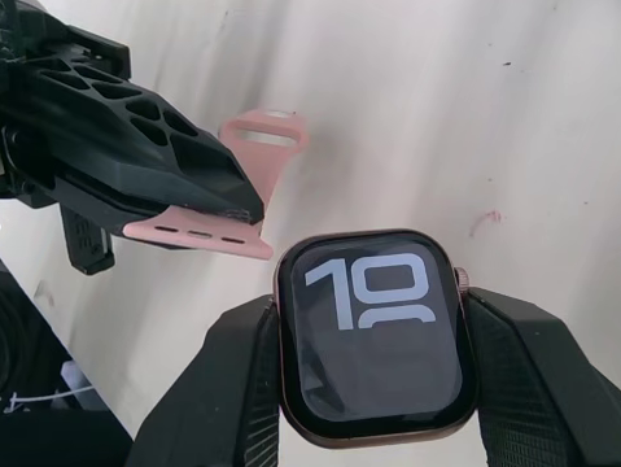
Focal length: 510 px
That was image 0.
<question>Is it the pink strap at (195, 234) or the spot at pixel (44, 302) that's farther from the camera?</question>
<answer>spot at pixel (44, 302)</answer>
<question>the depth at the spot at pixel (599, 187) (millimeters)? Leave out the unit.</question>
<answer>129</answer>
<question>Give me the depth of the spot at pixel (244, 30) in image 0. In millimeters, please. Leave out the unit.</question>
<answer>244</answer>
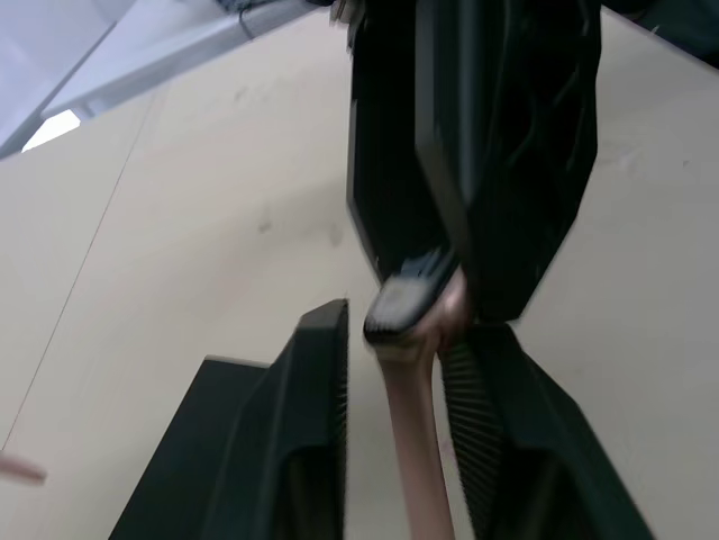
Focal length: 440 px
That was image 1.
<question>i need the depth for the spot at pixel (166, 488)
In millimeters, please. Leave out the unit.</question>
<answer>161</answer>
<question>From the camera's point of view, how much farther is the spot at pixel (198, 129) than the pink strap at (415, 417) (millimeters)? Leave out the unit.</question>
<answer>337</answer>
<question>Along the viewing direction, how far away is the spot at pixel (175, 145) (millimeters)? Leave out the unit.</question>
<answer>416</answer>
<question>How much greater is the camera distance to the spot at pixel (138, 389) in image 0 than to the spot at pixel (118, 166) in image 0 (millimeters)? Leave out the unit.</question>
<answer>153</answer>
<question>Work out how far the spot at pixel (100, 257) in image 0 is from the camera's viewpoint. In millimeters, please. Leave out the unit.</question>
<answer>192</answer>
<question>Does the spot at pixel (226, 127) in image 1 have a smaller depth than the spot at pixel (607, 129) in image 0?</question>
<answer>No.</answer>
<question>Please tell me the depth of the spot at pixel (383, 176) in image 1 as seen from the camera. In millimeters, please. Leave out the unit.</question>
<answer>109</answer>
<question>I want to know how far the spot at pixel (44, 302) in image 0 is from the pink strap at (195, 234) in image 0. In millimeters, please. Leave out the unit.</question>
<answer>318</answer>
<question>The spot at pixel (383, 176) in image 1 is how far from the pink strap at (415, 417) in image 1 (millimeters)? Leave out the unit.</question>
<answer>57</answer>
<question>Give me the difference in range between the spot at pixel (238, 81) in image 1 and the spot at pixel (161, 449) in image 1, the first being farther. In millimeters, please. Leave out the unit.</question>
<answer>294</answer>
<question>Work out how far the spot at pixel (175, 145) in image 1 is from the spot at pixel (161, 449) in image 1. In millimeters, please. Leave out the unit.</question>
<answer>321</answer>
